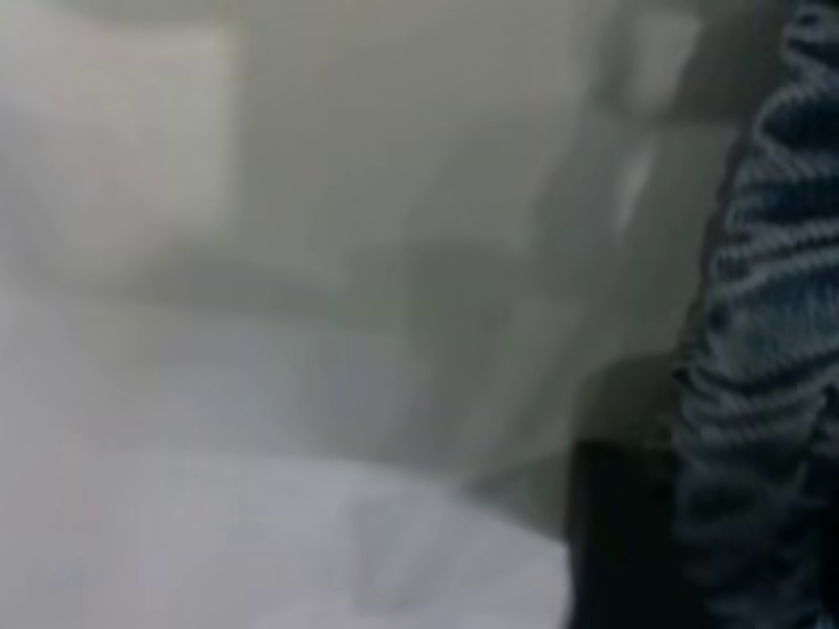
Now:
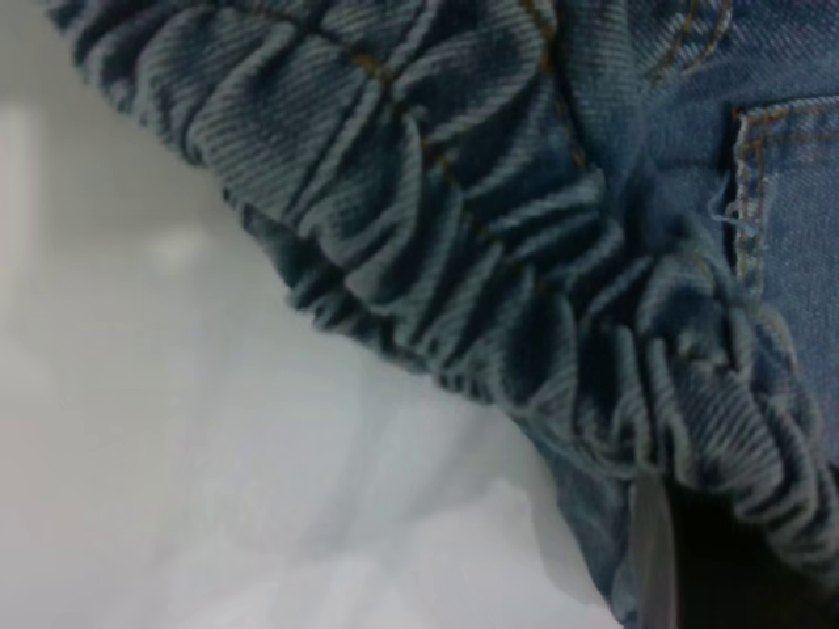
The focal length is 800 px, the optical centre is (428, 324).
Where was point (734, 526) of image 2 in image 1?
on the gripper
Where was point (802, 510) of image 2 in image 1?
on the gripper
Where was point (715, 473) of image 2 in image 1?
on the gripper
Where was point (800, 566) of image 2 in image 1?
on the gripper
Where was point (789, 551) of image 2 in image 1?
on the gripper
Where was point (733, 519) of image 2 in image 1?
on the gripper
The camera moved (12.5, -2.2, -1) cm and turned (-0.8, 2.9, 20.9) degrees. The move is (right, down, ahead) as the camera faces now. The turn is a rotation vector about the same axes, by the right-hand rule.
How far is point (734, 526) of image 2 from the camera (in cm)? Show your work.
Same point in image 1: it moves with the camera, so can't triangulate
Estimated depth: about 10.4 cm
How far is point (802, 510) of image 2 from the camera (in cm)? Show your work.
Same point in image 1: it moves with the camera, so can't triangulate
Estimated depth: about 10.4 cm
